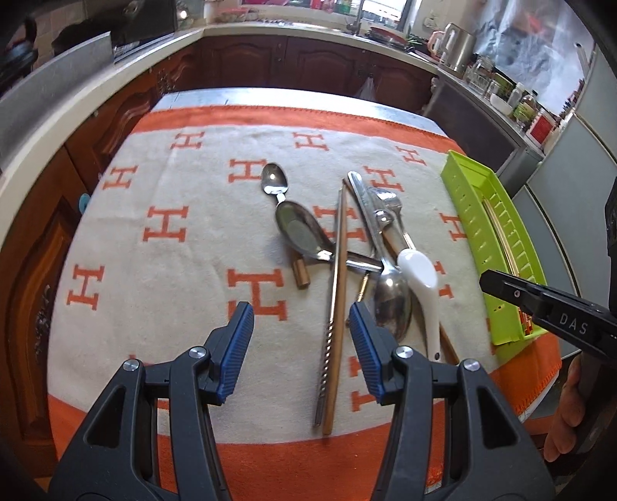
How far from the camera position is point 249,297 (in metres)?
0.180

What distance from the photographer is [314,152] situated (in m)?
0.298

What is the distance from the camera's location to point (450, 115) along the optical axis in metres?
0.786

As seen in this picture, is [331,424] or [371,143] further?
[371,143]

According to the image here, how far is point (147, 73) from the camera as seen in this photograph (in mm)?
361

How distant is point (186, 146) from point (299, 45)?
82.7 cm

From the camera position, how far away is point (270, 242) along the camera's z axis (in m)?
0.212

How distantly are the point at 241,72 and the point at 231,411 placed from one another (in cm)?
109.4

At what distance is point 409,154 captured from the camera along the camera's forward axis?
347 mm

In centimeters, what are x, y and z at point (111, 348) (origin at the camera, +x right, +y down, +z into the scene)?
(-15.4, 8.6, 13.0)

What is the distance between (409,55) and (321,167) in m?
1.016

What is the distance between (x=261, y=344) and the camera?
0.528ft

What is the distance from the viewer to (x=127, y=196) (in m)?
0.213

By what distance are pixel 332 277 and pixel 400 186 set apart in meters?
0.177

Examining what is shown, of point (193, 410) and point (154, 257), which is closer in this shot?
point (193, 410)

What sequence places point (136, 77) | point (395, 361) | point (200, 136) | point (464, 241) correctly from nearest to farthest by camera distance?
point (395, 361), point (464, 241), point (200, 136), point (136, 77)

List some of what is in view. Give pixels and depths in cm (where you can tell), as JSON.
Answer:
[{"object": "green tray", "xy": [474, 224], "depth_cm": 24.5}, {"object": "kettle", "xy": [459, 46]}, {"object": "white ceramic spoon", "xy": [418, 270], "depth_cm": 19.5}]

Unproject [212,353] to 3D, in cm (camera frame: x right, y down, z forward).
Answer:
(-3.3, 4.2, 7.7)
